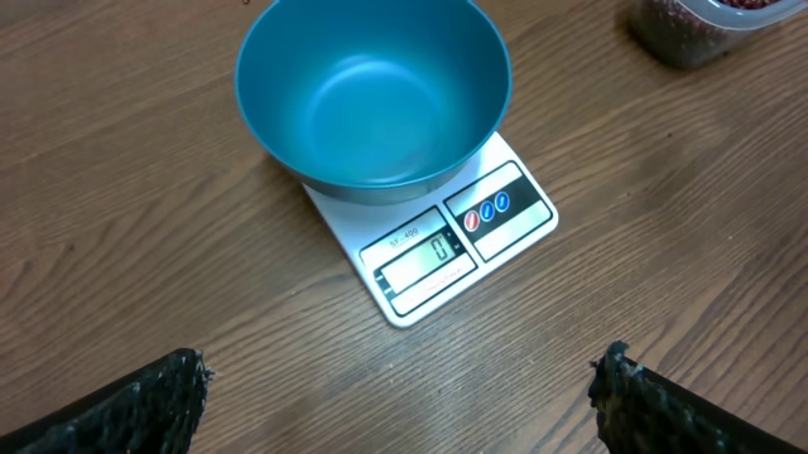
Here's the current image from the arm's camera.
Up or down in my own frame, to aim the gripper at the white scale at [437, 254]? down
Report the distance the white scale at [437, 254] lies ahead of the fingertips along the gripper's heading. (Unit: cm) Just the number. 18.5
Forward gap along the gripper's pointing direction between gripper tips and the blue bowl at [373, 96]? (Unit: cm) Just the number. 25.5
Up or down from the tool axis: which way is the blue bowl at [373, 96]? up
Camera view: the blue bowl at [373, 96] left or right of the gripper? left
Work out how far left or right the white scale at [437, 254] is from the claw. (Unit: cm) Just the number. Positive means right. 2.3
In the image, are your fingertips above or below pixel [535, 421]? above
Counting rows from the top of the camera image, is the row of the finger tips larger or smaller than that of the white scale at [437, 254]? larger
